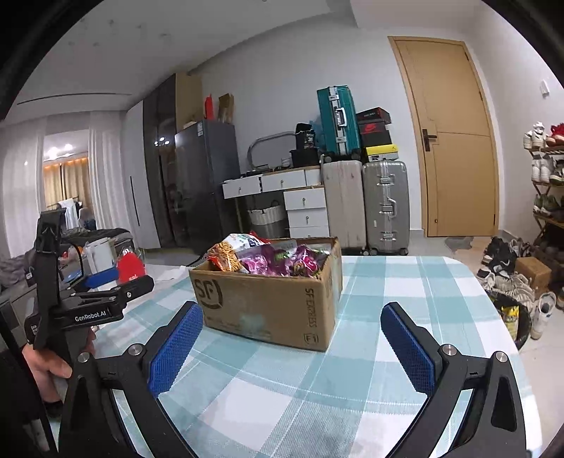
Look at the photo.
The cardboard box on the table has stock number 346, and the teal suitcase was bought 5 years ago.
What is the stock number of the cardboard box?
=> The cardboard box's stock number is 346.
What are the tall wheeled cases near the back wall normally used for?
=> Carrying belongings when travelling
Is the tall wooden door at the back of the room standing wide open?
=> No, it's closed.
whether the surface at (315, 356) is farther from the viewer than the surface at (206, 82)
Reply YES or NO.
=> NO
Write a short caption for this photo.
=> Robot grippers facing a table in a cluttered room
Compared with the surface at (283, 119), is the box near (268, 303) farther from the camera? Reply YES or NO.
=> NO
